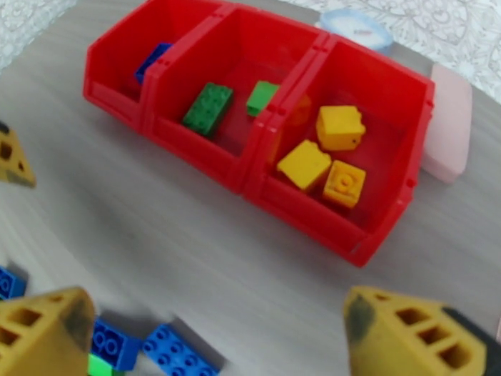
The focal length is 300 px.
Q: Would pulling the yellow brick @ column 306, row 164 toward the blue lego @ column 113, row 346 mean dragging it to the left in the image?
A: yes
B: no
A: A
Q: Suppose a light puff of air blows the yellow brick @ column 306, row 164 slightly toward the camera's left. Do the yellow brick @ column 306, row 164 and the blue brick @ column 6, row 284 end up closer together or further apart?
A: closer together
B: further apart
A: A
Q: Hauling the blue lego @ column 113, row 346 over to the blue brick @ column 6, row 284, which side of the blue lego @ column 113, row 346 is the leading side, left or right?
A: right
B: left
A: B
